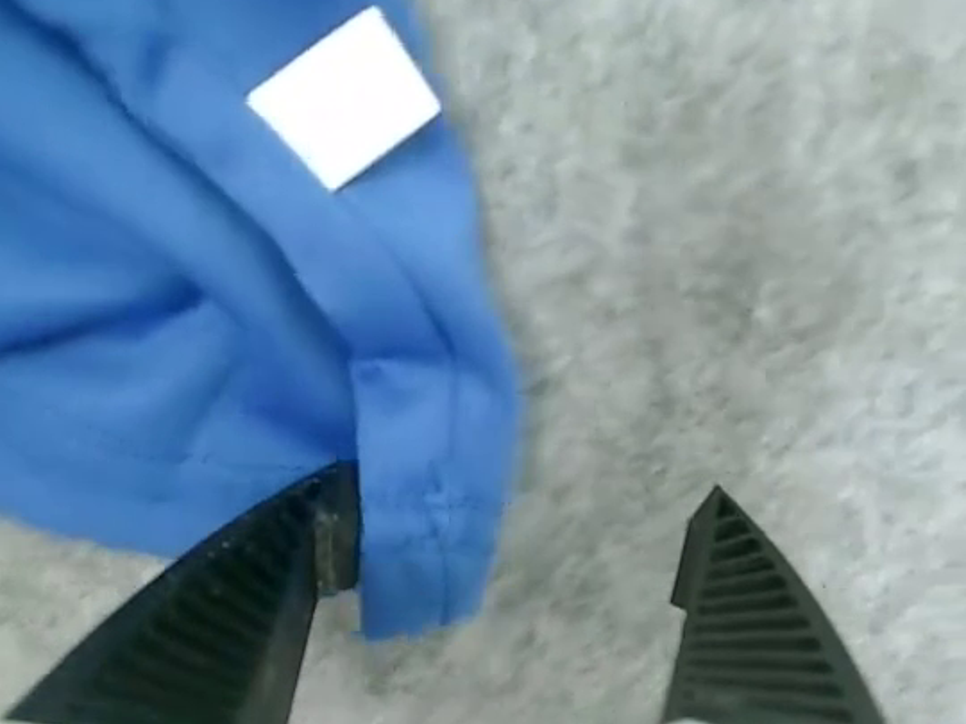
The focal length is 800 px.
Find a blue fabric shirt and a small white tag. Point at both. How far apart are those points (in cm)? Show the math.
Blue fabric shirt: at (110, 322), depth ≈ 11.1 cm
Small white tag: at (351, 99), depth ≈ 10.2 cm
Offset in the image plane ≈ 4.4 cm
Depth offset = 11.1 - 10.2 = 0.9 cm
Distance = √(offset in the image plane² + depth offset²) = √(4.4² + 0.9²) = 4.5 cm
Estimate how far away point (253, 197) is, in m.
0.10
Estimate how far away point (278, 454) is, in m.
0.12
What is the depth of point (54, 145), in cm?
10.0
